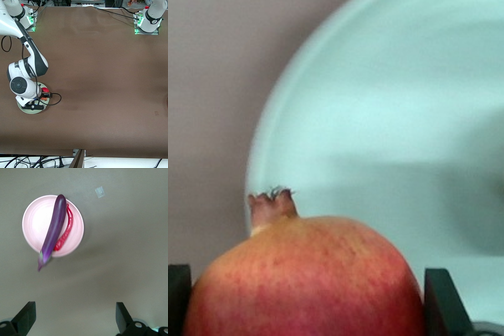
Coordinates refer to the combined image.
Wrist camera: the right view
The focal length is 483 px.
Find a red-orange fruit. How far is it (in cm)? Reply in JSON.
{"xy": [304, 312], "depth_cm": 12.6}
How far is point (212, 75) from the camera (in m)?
0.231
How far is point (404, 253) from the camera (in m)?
0.244
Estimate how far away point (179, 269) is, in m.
0.147
